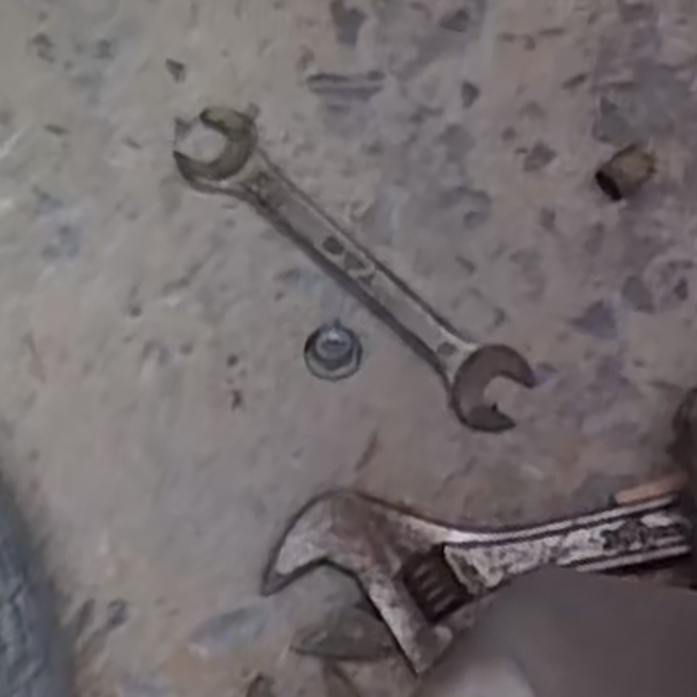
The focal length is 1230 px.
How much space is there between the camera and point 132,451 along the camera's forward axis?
0.504 meters

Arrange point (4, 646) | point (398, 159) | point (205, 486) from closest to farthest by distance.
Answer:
point (4, 646), point (205, 486), point (398, 159)

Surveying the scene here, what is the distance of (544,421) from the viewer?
19.96 inches

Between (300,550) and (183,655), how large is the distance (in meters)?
0.062

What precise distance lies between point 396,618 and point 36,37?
0.313 meters

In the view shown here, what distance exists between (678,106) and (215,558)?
0.956 ft

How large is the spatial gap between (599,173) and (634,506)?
0.491ft

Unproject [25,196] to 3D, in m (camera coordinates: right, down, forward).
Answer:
(-0.142, -0.067, 0.543)

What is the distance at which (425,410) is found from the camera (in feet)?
1.663

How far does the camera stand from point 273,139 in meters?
0.556

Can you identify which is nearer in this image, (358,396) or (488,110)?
(358,396)

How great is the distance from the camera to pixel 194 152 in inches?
21.70

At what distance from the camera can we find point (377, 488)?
49.7cm

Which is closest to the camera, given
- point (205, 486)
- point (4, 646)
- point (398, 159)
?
point (4, 646)

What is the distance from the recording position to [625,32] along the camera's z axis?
0.577 meters

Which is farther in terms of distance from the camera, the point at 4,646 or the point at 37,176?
the point at 37,176

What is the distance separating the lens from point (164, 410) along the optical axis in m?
0.509

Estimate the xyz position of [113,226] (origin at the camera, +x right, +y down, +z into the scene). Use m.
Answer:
(-0.103, -0.054, 0.540)

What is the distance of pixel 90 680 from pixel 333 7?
1.062 feet

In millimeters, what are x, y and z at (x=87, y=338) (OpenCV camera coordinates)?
(-111, -4, 522)

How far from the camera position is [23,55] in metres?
0.567

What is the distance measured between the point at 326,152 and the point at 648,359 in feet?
0.549
